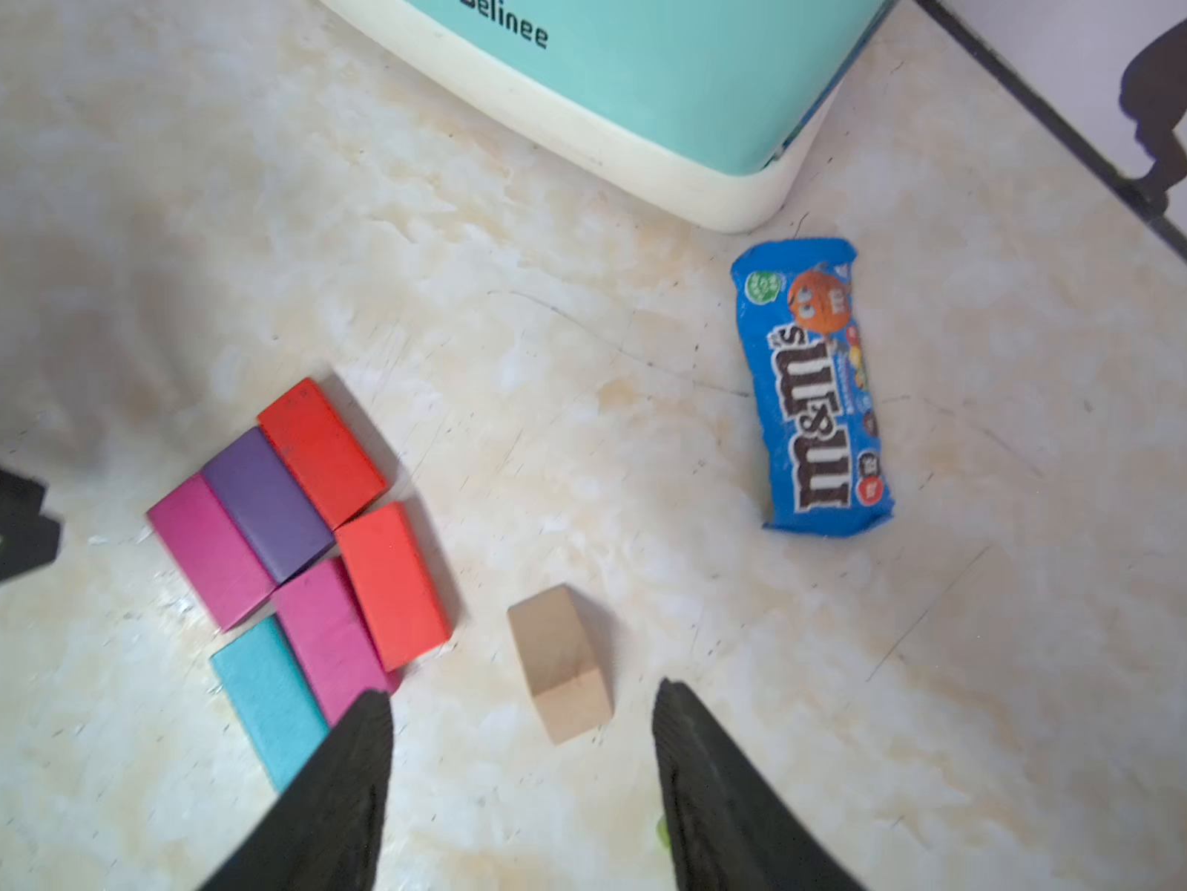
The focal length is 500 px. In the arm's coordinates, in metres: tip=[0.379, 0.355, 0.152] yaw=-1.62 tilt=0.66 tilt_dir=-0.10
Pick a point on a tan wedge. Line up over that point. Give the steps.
Tan wedge: pixel (562, 663)
Spot straight below the gripper: (510, 610)
Error right in the image ≈ 0.021 m
Error up in the image ≈ -0.016 m
Image right, in the arm's axes = (cos(yaw), sin(yaw)) = (cos(-1.62), sin(-1.62)) = (-0.049, -0.999)
Image up, in the arm's axes = (-sin(yaw), cos(yaw)) = (0.999, -0.049)
Move = error right × image right + error up × image up = 0.021 × (-0.049, -0.999) + (-0.016) × (0.999, -0.049) = (-0.017, -0.020) m
Goal = tip + move = (0.379, 0.355) + (-0.017, -0.020) = (0.362, 0.335) m
Distance to move = √((-0.017)² + (-0.020)²) = 0.026 m
Lined up before the move (within 0.02 m)? 0.026 ≥ 0.02, so no
